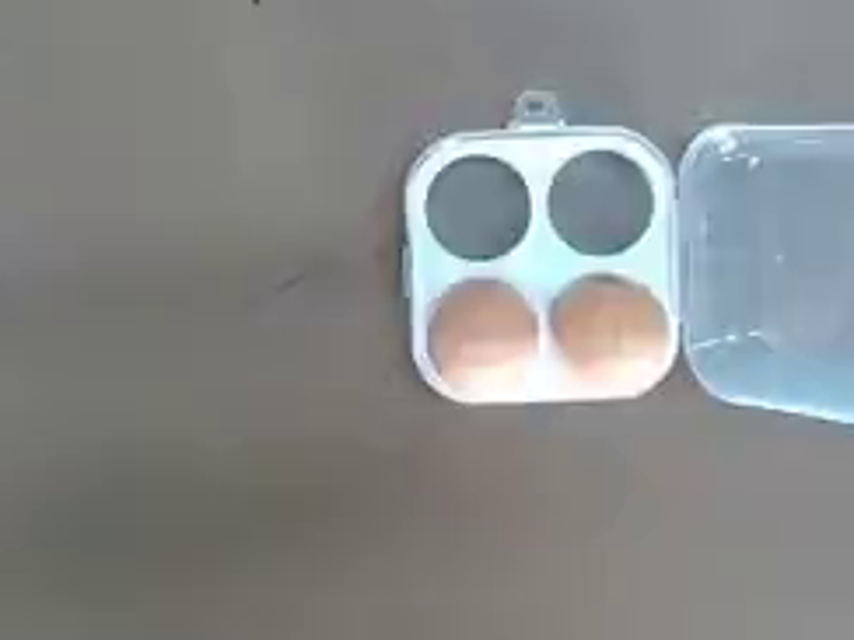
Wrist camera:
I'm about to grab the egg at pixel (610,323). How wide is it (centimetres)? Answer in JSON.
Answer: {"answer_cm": 4.3}
